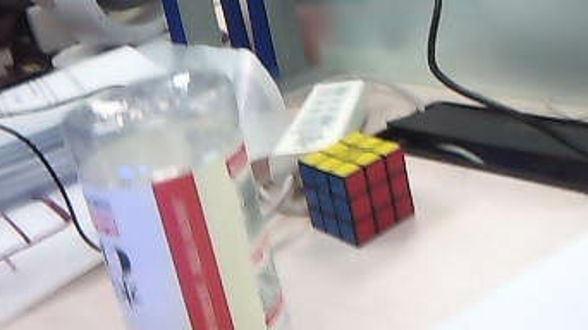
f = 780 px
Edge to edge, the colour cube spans 7.8 cm.
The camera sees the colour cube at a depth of 55.4 cm.
